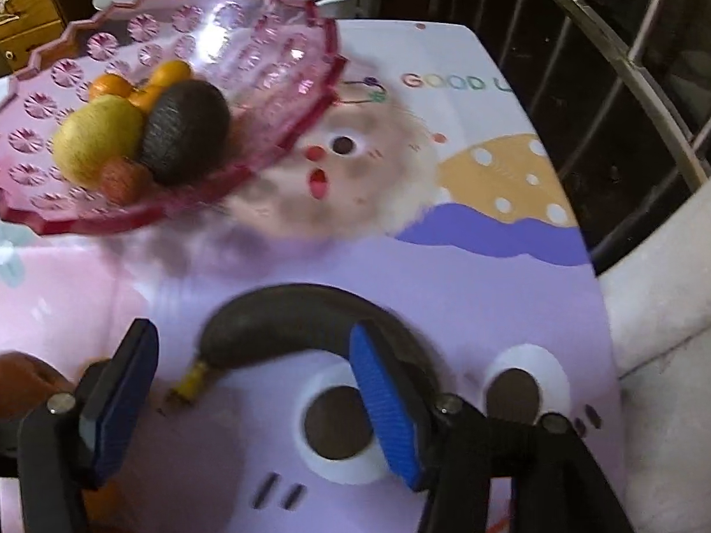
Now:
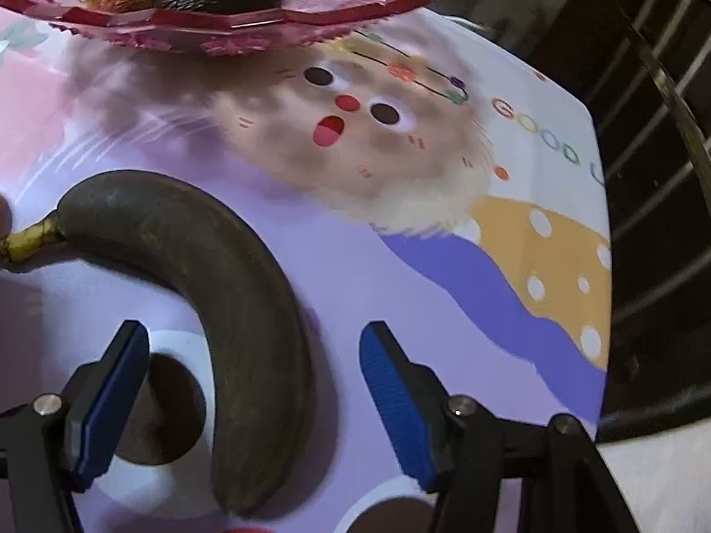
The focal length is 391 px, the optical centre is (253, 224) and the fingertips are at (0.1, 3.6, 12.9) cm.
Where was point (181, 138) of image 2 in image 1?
[231, 249]
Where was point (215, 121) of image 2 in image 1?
[242, 223]
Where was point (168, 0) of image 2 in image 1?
[159, 157]
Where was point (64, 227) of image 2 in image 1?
[215, 359]
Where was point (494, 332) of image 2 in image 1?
[493, 251]
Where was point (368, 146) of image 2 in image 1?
[349, 179]
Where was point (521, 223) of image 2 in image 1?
[470, 166]
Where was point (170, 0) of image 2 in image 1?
[161, 156]
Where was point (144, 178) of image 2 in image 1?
[254, 297]
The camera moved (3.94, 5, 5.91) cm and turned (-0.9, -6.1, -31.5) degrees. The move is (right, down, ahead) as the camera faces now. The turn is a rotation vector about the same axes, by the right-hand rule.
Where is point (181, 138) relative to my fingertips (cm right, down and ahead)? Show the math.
Match in image 1: (231, 249)
Lens distortion: small
Without the rotation = (231, 249) rotated by (0.9, 6.1, 31.5) degrees = (262, 239)
Shift in y = 239 - 138 = 101 px
Pixels from centre = 239 - 224 = 15 px
Depth = (focal length × move down - pixels from centre × move ahead) / shift = (391 × 5 - 15 × 5.91) / 101 = (1955 - 88.65) / 101 = 1866.35 / 101 = 18.5 cm
Right of the camera ≈ -3.5 cm
Down from the camera ≈ -4.2 cm
From the fingertips = (right, down, depth) - fingertips = (-3.5, -4.2, 18.5) - (0.1, 3.6, 12.9) = (-3.6, -7.8, 5.6) cm
Between the fingers? no
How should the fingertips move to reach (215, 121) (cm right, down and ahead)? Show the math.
Match in image 1: (242, 223)
Lens distortion: small
Without the rotation = (242, 223) rotated by (0.9, 6.1, 31.5) degrees = (285, 223)
Shift in y = 223 - 121 = 102 px
Pixels from centre = 223 - 224 = -1 px
Depth = (focal length × move down - pixels from centre × move ahead) / shift = (391 × 5 - (-1) × 5.91) / 102 = (1955 - (-5.91)) / 102 = 1960.91 / 102 = 19.2 cm
Right of the camera = (x - centre x) × depth / focal length = (215 - 253) × 19.2 / 391 = -1.9 cm
Down from the camera = (y - centre y) × depth / focal length = (121 - 224) × 19.2 / 391 = -5.1 cm
From the fingertips = (right, down, depth) - fingertips = (-1.9, -5.1, 19.2) - (0.1, 3.6, 12.9) = (-2.0, -8.7, 6.3) cm
Between the fingers? no
